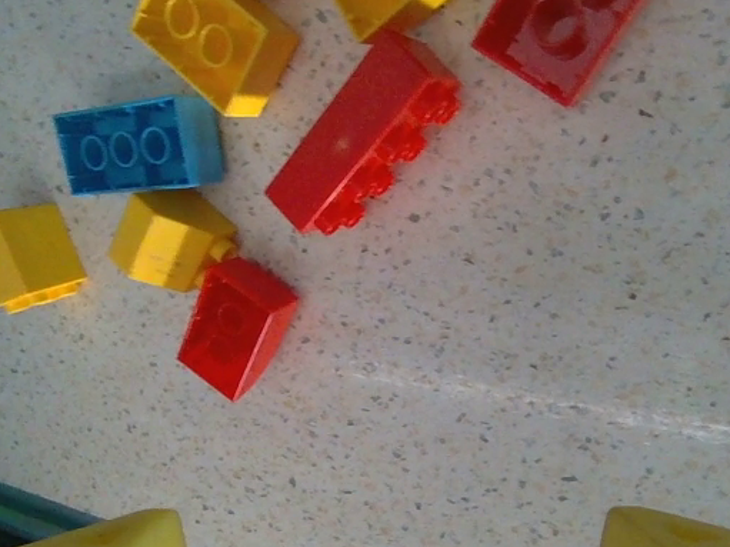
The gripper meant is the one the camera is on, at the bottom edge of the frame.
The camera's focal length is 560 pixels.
Question: Alignment to the red brick, two components please: lateral and vertical.
Answer: Jog 4.5 centimetres to the right and 7.8 centimetres up.

Question: What's the camera's distance to the red brick?
Answer: Somewhere near 14.4 centimetres.

